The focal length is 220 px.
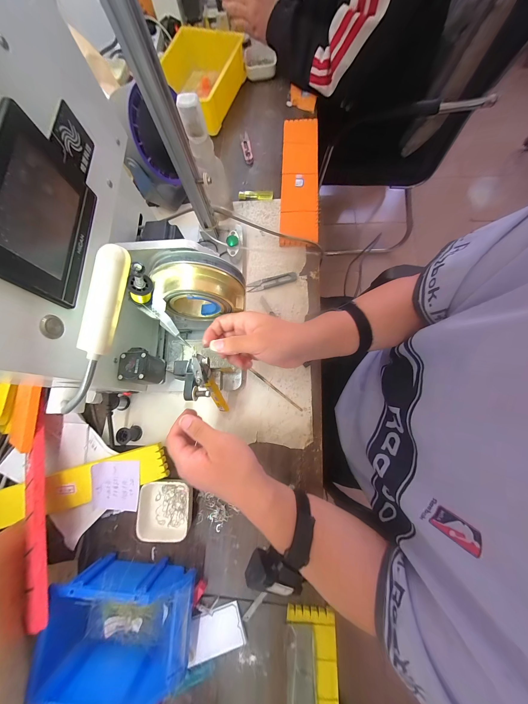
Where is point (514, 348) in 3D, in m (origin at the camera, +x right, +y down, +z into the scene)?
(0.226, -0.003, 0.202)

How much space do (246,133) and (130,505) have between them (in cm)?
82.6

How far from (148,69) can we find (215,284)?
0.22 meters

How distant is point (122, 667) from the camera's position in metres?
0.30

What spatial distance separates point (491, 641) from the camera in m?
0.17

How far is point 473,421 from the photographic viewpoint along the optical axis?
232 millimetres

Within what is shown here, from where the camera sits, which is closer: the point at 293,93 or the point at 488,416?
the point at 488,416

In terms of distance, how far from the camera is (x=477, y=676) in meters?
0.17

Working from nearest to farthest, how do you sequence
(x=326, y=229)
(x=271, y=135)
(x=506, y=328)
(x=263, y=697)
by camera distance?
1. (x=506, y=328)
2. (x=263, y=697)
3. (x=271, y=135)
4. (x=326, y=229)

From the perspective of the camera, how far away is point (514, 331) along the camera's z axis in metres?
0.20

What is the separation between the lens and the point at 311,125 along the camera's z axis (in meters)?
0.53

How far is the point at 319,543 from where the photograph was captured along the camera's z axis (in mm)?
257

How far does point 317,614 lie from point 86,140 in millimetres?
676

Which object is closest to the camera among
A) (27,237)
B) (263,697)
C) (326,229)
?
(27,237)

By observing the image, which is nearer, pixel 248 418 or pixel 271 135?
pixel 248 418

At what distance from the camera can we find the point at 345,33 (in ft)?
1.47

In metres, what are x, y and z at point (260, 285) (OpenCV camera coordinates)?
(-0.006, -0.138, 0.462)

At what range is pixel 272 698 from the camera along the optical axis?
32.1 cm

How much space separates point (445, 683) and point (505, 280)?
0.35m

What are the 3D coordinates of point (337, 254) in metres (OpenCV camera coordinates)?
(0.390, -0.511, 1.180)

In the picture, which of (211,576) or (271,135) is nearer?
(211,576)

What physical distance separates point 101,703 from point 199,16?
129.7cm

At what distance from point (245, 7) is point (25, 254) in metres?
0.77
